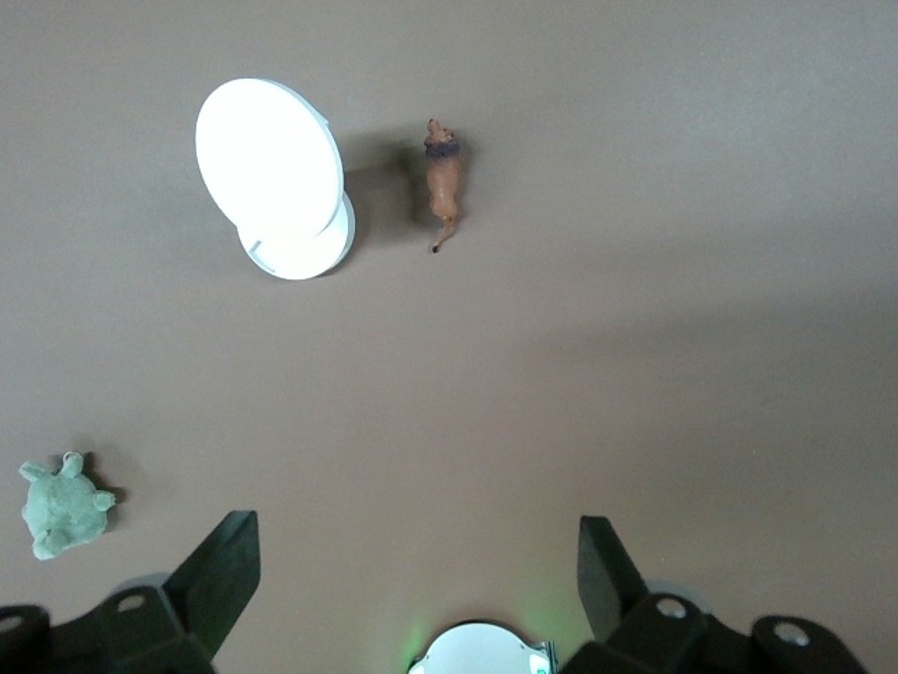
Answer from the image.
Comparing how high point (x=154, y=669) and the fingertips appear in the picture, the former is lower.
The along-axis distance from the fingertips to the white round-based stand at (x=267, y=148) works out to 22.7 cm.
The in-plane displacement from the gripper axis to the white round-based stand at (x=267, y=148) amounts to 11.9 cm to the left and 17.8 cm up.
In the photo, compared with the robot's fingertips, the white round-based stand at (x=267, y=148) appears higher.
